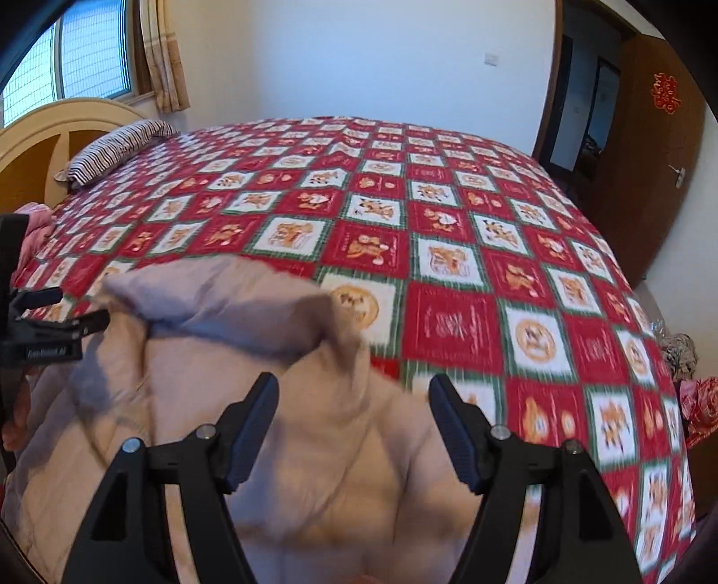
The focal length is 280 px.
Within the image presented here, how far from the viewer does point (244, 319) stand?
0.591 ft

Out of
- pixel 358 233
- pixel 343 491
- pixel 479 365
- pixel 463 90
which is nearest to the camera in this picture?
pixel 343 491

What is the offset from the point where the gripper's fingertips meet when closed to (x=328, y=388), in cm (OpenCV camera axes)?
(-1.5, 1.3, 3.2)

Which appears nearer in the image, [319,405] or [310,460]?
[310,460]

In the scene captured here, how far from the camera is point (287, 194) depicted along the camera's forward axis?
0.413 meters

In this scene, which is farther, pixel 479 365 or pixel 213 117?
pixel 213 117

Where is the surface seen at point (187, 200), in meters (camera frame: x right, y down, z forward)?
(-0.311, -0.200, 0.430)

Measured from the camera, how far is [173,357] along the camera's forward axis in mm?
194

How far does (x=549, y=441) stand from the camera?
0.165 metres

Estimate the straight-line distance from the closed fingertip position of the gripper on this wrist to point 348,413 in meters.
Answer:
0.035

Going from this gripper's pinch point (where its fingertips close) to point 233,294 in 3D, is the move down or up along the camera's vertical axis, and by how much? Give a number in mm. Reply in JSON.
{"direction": "up", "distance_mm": 45}

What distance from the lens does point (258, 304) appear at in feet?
0.558

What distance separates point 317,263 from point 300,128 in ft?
2.440

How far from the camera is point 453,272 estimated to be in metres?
0.292

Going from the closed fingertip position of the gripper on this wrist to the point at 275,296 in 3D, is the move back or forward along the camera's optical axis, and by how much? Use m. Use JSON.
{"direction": "forward", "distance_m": 0.039}

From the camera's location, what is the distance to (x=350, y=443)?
144 millimetres

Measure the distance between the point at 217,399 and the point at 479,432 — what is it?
0.555 ft

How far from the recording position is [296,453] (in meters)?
0.134

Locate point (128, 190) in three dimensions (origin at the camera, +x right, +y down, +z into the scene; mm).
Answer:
(-616, -321, 527)

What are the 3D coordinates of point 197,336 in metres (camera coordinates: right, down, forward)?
(-0.130, 0.025, 0.208)

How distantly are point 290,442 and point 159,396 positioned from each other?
121 millimetres

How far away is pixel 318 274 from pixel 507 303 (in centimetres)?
20.5

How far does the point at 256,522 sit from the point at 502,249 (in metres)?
0.394

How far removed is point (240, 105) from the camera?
1441 mm

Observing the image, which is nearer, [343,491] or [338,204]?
[343,491]

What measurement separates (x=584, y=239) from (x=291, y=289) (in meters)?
0.517

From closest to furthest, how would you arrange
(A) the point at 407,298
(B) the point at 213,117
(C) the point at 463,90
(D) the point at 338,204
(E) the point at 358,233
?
(A) the point at 407,298 → (E) the point at 358,233 → (D) the point at 338,204 → (C) the point at 463,90 → (B) the point at 213,117
